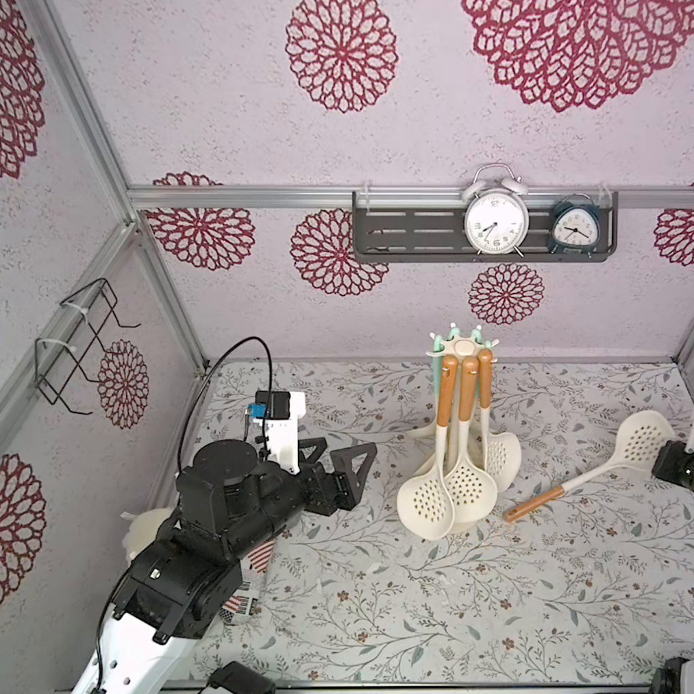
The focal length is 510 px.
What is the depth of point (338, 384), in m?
1.196
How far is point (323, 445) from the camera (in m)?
0.671
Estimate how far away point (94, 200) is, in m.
0.892
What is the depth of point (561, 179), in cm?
94.3
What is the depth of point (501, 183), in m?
0.882
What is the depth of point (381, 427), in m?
1.114
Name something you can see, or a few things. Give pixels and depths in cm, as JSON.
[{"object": "white alarm clock", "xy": [497, 217], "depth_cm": 88.9}, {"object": "dark green alarm clock", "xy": [577, 228], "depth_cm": 91.3}]
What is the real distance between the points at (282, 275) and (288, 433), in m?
0.641
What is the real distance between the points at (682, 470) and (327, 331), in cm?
80.0
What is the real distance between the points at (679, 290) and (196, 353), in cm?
112.9
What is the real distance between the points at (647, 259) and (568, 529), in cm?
58.9
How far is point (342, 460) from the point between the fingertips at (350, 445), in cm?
9.8
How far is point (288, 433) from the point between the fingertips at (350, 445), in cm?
11.0
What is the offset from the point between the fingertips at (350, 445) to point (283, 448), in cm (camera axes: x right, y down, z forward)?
-6.0, -0.3, -9.3
